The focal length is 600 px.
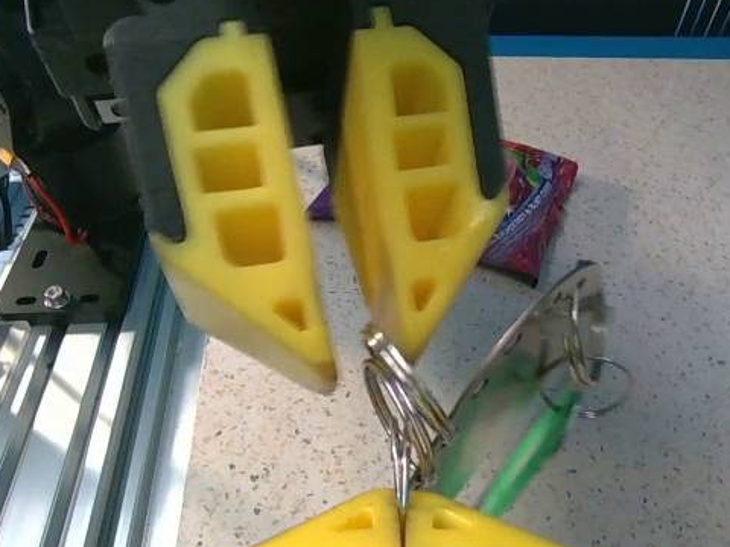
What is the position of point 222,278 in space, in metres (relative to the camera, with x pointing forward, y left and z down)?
(0.101, 0.024, 0.001)

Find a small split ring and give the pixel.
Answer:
(409, 395)

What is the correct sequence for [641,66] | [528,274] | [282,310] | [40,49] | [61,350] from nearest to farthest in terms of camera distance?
[282,310], [40,49], [61,350], [528,274], [641,66]

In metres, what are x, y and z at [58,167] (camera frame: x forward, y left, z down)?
(0.345, 0.172, -0.059)

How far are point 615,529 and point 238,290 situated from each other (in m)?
0.241

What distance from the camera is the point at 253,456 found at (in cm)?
28.8

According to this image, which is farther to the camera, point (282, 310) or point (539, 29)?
point (539, 29)

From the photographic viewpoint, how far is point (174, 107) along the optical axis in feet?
0.337

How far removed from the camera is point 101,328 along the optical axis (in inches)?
13.60

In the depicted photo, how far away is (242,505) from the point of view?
0.271 metres

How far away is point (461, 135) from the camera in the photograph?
112mm

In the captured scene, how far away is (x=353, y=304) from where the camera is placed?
361 millimetres

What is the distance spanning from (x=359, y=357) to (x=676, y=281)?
21.7cm

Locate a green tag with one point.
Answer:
[522, 456]

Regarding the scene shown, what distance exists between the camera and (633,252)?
0.400 metres

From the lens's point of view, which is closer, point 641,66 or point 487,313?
point 487,313

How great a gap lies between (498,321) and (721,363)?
0.131m

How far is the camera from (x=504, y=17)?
0.663 metres

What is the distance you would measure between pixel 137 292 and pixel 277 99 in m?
0.291
